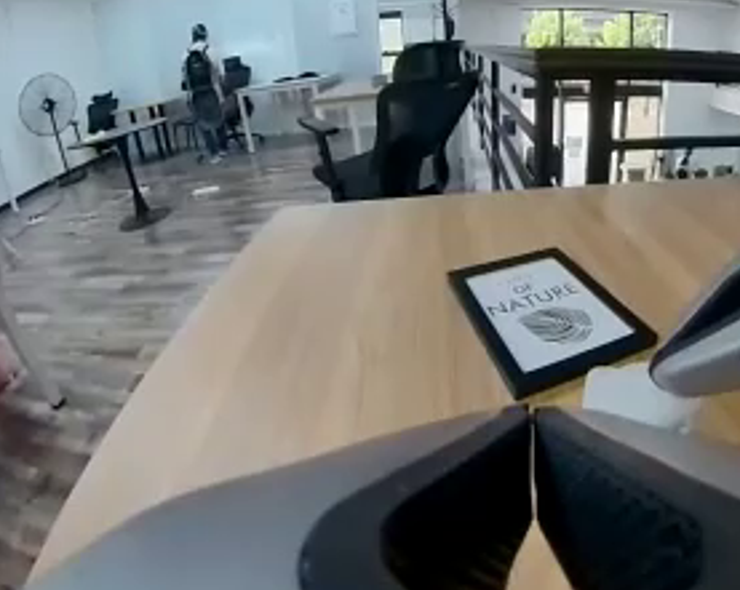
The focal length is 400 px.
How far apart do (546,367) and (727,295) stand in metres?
0.20

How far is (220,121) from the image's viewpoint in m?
5.13

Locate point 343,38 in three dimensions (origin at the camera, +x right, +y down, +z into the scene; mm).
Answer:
(-582, -3448, 5060)

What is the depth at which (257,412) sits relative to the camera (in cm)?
40.3

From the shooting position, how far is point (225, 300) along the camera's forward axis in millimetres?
582

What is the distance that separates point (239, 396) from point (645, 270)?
50.0 centimetres

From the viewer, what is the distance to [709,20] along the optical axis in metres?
4.64

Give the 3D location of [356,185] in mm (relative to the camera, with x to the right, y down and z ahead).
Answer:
(-78, -514, 1941)

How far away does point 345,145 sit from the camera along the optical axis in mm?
4457

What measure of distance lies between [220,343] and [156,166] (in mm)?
6015

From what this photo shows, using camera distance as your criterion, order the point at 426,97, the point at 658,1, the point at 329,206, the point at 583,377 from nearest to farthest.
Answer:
1. the point at 583,377
2. the point at 329,206
3. the point at 426,97
4. the point at 658,1

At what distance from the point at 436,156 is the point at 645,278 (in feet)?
5.06

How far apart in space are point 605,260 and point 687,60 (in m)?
0.75

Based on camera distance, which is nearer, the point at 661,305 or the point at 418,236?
the point at 661,305

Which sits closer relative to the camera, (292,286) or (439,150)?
(292,286)

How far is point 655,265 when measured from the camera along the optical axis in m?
0.45

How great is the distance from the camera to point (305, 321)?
1.668 feet

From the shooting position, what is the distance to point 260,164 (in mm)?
4690

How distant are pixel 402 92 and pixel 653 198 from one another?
111.7 centimetres

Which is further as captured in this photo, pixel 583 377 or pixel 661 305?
pixel 661 305

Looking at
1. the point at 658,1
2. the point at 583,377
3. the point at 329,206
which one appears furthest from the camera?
the point at 658,1

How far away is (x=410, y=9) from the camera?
484.6 centimetres

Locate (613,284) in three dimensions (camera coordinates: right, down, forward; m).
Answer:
(0.295, -0.003, 0.441)
